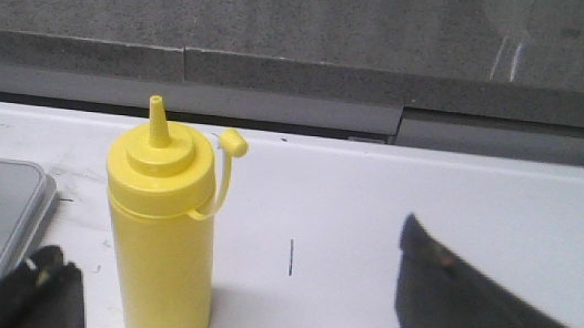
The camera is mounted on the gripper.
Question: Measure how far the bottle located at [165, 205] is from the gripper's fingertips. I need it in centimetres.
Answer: 17.6 centimetres.

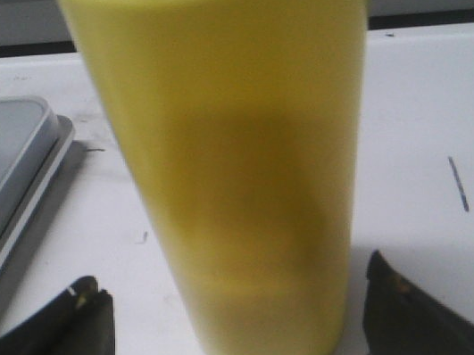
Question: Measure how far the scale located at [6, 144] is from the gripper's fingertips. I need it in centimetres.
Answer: 17.6 centimetres.

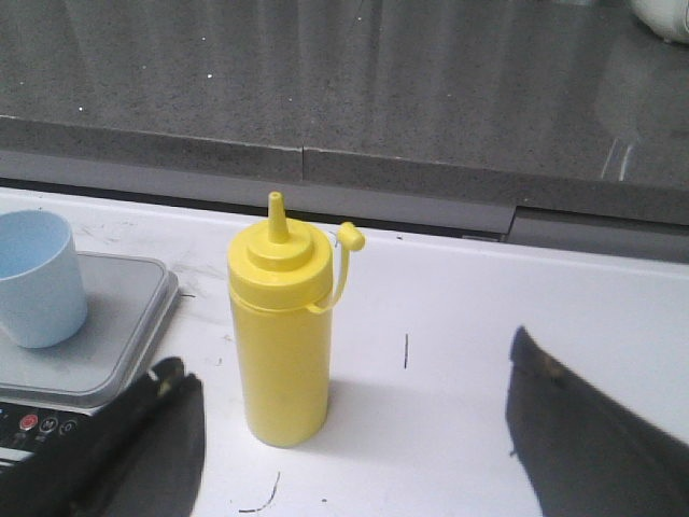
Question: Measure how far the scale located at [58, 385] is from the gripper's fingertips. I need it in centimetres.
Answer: 33.9 centimetres.

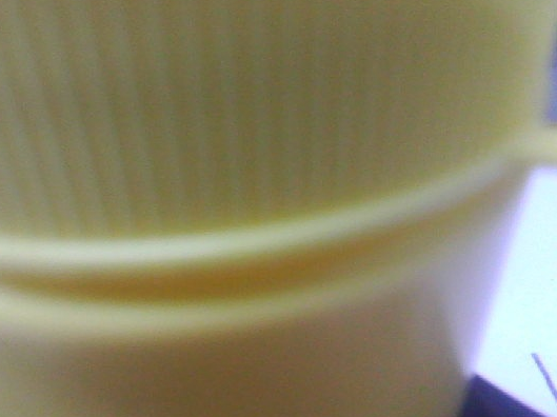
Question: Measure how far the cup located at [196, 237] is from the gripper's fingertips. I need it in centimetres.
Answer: 5.8 centimetres.

